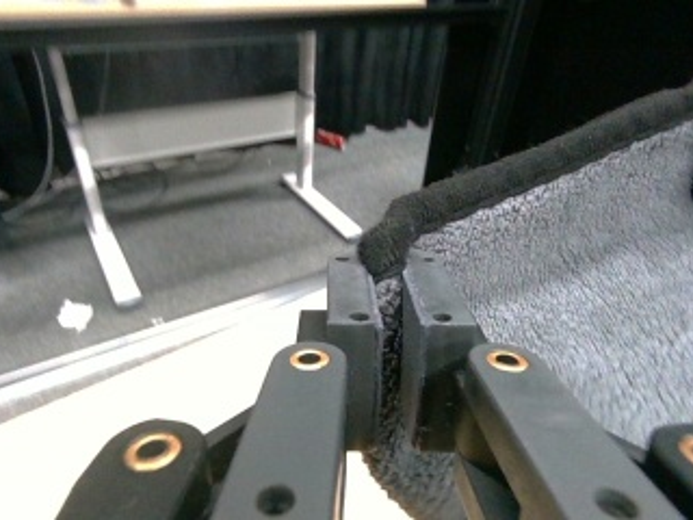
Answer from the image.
The Euclidean distance from the surface at (356, 146) to the surface at (377, 159) measures 16 centimeters.
In this photo, of the surface at (146, 111) and the surface at (356, 146), the more distant one is the surface at (356, 146).
Between the surface at (377, 159) and the surface at (124, 154), the one closer to the camera is the surface at (124, 154).
The camera's distance to the surface at (499, 373) comes out to 7 centimeters.
The depth of the surface at (360, 72) is 218 centimeters.
The distance between the lens and the surface at (226, 96) is 184 centimeters.
A straight line from the surface at (499, 373) to the surface at (124, 154) would be 157 centimeters long.
